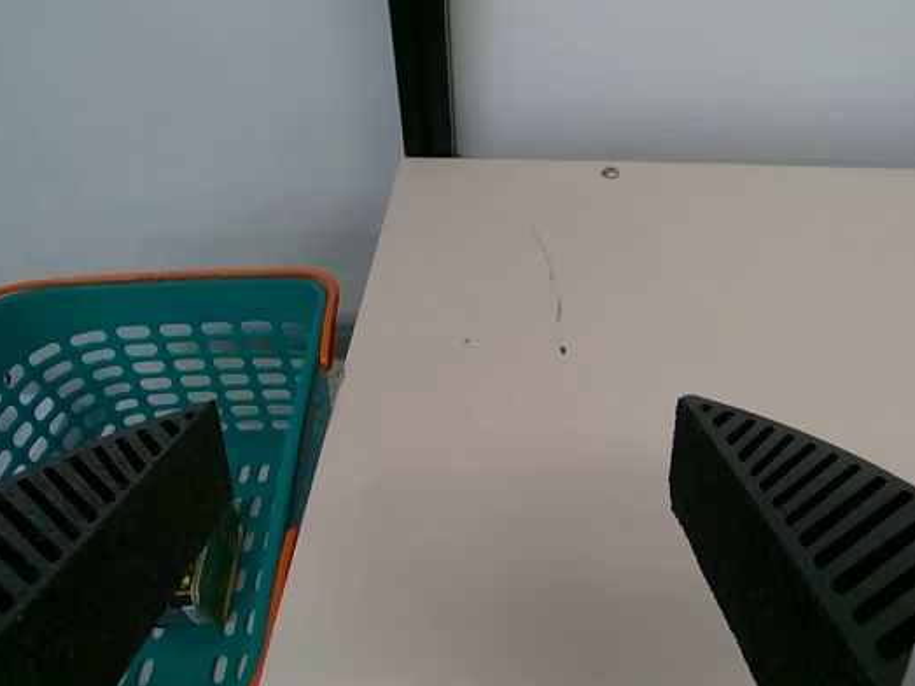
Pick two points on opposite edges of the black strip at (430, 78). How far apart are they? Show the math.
Actual size ≈ 4.0 cm
Opposite edges: (398, 80), (451, 77)
Size in pixels = √((451 - 398)² + (80 - 77)²) = 53 px
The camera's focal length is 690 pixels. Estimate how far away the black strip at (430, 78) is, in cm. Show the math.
Distance = focal length · actual size / size in pixels = 690 · 4.0 / 53 = 52.1 cm
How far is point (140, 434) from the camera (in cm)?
10.9
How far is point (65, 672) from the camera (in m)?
0.08
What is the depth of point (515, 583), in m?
0.31
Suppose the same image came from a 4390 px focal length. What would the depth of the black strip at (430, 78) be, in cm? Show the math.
Distance = focal length · actual size / size in pixels = 4390 · 4.0 / 53 = 331.3 cm
